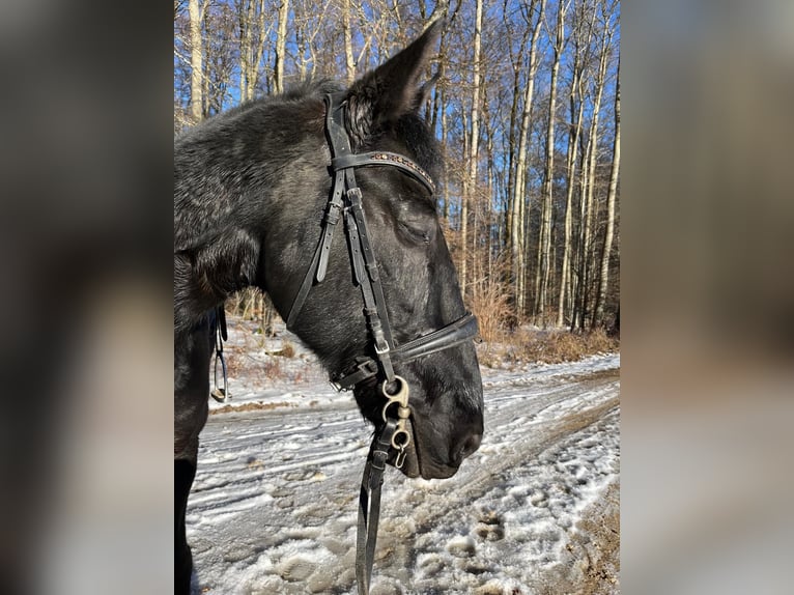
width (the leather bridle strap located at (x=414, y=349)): 2.6 cm
